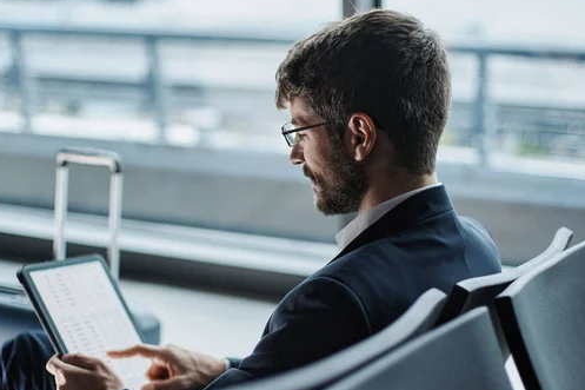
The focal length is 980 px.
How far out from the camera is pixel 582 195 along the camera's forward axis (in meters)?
3.66

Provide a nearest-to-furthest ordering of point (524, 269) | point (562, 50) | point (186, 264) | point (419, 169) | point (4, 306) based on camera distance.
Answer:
point (524, 269), point (419, 169), point (4, 306), point (562, 50), point (186, 264)

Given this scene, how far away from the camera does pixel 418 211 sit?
1.49 meters

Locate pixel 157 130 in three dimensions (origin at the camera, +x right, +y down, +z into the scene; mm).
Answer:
(-625, -299, 4543)

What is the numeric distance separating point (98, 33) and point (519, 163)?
1.97 m

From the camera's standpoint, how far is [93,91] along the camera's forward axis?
14.9ft

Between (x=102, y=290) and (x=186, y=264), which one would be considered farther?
(x=186, y=264)

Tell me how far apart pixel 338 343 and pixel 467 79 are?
2.62 m

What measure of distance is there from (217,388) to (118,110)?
3.33 meters

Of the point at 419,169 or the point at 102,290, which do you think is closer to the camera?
the point at 419,169

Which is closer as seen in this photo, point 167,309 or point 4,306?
point 4,306

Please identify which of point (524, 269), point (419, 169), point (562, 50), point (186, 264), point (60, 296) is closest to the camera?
point (524, 269)

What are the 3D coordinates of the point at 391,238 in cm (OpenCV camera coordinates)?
(14, 6, 143)

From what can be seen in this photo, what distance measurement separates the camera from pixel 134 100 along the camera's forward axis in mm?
4504

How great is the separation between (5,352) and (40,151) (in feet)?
9.40

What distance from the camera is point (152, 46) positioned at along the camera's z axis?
4.41m

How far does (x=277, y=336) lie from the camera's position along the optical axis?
1.33 metres

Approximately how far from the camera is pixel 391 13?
1587 millimetres

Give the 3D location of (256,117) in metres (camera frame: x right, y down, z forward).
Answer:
(-0.16, -0.34, 4.35)

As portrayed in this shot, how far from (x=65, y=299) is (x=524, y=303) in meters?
1.13

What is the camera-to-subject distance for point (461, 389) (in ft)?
3.01

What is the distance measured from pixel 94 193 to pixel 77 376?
2.90 m

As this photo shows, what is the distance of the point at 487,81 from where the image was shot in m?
3.74
